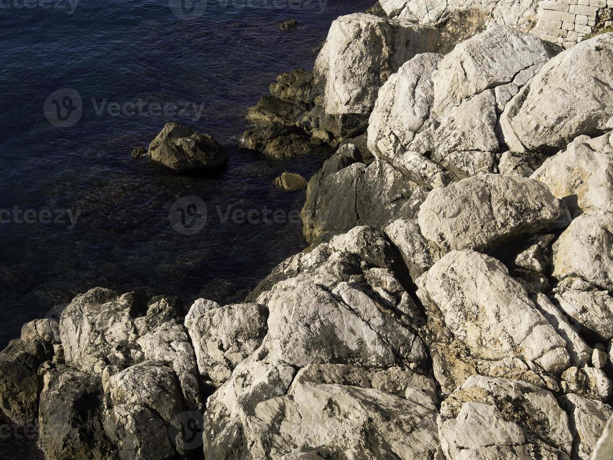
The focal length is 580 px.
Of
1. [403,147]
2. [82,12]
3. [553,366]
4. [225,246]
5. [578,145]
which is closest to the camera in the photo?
[553,366]

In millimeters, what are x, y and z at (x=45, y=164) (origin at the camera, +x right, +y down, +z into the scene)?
(-15529, -3896, 34344)

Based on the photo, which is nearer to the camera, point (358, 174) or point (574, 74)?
point (574, 74)

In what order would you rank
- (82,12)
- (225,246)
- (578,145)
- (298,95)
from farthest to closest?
(82,12) > (298,95) > (225,246) > (578,145)

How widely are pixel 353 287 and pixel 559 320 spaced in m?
5.82

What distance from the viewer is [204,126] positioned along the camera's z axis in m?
38.3

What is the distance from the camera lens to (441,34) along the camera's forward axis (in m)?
35.2

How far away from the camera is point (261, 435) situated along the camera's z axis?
573 inches

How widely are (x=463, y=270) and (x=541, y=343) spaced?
9.34ft

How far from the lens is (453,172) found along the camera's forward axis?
72.2ft

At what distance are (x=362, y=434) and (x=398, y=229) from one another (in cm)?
740

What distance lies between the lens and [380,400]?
587 inches

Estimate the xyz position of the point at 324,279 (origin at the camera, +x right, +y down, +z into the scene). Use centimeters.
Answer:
(57, 159, 1850)

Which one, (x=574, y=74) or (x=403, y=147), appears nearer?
(x=574, y=74)

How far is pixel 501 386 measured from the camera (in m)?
13.8

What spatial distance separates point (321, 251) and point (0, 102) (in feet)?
96.3

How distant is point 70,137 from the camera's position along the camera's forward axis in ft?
121

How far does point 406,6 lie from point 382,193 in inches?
667

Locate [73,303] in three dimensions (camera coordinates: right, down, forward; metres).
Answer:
(-9.07, 2.87, 22.44)

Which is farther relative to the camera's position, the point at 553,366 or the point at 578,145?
the point at 578,145

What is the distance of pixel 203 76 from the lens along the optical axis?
1725 inches

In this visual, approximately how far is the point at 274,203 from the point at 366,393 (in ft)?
59.3

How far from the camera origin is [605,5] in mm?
25719
